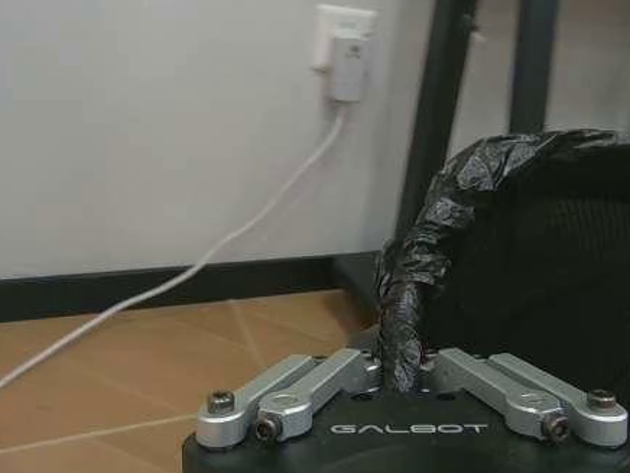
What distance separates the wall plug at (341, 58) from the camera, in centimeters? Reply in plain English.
The estimated depth of the wall plug at (341, 58) from the camera is 75.5 centimeters.
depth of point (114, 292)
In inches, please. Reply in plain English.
Looking through the camera, point (114, 292) is about 32.0 inches away.
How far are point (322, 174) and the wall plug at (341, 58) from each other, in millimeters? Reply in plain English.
The distance separating point (322, 174) and the wall plug at (341, 58) is roughly 178 millimeters.
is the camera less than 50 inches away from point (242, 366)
yes
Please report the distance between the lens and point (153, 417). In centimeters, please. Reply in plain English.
Point (153, 417) sits 65.2 centimeters from the camera.
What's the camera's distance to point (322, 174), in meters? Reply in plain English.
The range from the camera to point (322, 174) is 0.855 meters.
